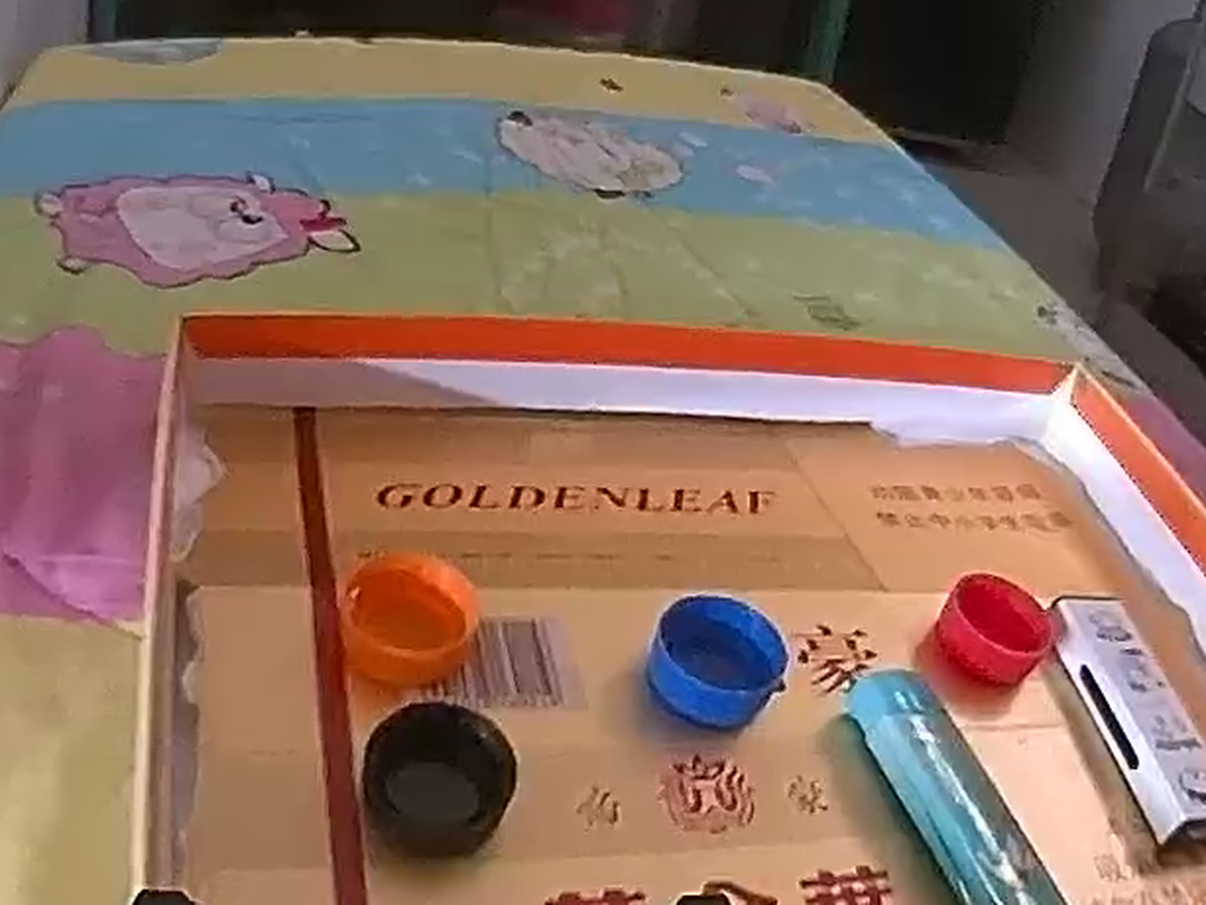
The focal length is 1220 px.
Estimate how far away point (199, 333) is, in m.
0.33
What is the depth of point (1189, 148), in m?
1.40
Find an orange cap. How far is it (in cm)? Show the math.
Location: (404, 604)
Opposite edges: (341, 620), (477, 620)
Size in pixels = 477 − 341 = 136 px
Actual size ≈ 3.0 cm
Distance from the camera = focal length × actual size ÷ size in pixels = 1220 × 3.0 ÷ 136 = 26.9 cm
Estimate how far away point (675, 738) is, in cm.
26.5
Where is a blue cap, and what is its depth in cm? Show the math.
Location: (721, 658)
Opposite edges: (653, 641), (780, 684)
Size in pixels = √((780 − 653)² + (684 − 641)²) = 134 px
Actual size ≈ 3.1 cm
Distance from the camera = focal length × actual size ÷ size in pixels = 1220 × 3.1 ÷ 134 = 28.2 cm
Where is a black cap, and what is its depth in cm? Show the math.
Location: (437, 774)
Opposite edges: (361, 780), (516, 780)
Size in pixels = 516 − 361 = 155 px
Actual size ≈ 3.1 cm
Distance from the camera = focal length × actual size ÷ size in pixels = 1220 × 3.1 ÷ 155 = 24.4 cm
